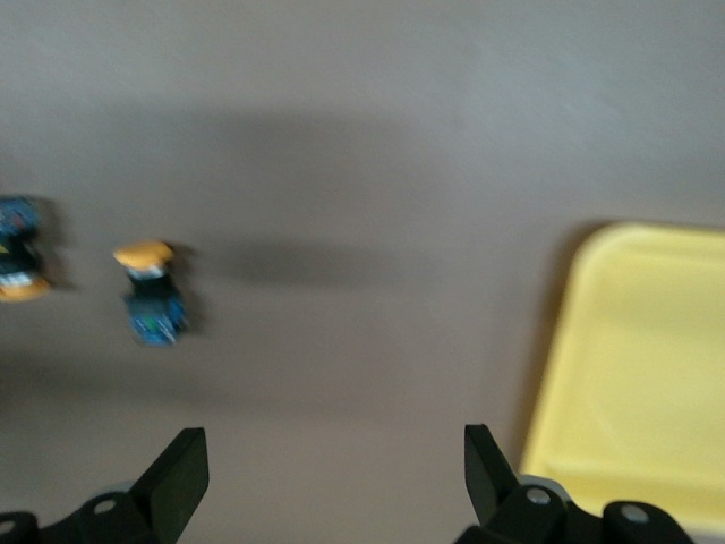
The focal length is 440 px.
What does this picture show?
A slightly blurry view from a gripper shows its black fingers over a grey surface, with two small colourful objects on the left and a yellow tray on the right.
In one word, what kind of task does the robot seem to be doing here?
Sorting
Exercise: find the lateral displacement from the fingertips to the yellow tray at (634, 363). Reply in plain English.
23.8cm to the right or so.
How far should I advance the hand so its fingertips are level with the yellow tray at (634, 363)? Reply in plain English.
19.5cm from the fingertips.
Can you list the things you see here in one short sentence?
There are two small blue, black and orange objects, a yellow tray, and two black gripper fingers on a grey surface.
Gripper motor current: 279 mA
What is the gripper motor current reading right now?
It reads 279 mA.
